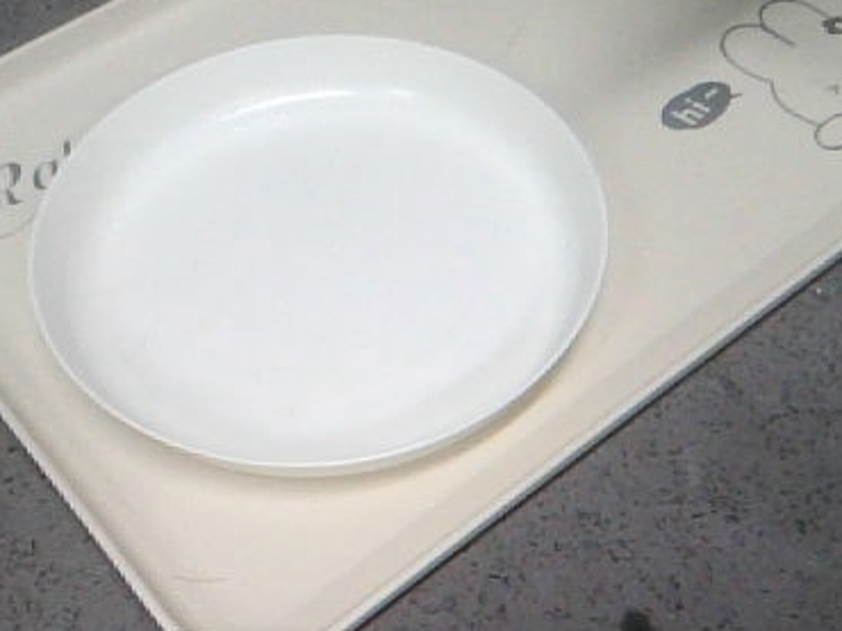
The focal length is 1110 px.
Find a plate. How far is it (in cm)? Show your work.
Pixel: (328, 244)
Endpoints: (32, 255), (604, 255)
Size in pixels = 604 − 32 = 572 px
Physical size ≈ 18.2 cm
Distance = focal length × physical size / size in pixels = 1110 × 18.2 / 572 = 35.3 cm
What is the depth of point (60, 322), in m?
0.35
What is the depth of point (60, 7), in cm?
45.4
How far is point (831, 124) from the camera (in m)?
0.40
